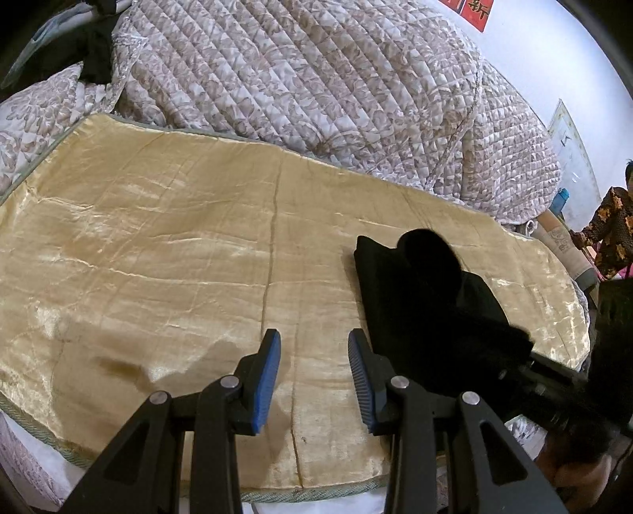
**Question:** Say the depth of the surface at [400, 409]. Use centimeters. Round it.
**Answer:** 6 cm

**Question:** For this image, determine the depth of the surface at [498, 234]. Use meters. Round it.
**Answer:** 0.47 m

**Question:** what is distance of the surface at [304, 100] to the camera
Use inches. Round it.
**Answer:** 16 in

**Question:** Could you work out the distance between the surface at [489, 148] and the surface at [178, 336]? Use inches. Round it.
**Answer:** 30 in

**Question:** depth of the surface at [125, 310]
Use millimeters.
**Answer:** 141 mm

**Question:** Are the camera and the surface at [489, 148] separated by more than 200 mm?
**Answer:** Yes

